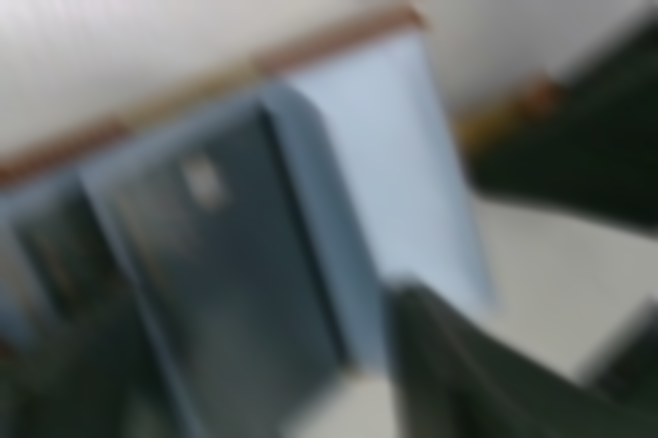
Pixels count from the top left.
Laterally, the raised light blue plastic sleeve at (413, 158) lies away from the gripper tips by 4 cm right.
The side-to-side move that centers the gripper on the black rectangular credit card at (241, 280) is 1 cm left.
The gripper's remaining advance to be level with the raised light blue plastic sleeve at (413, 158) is 6 cm.
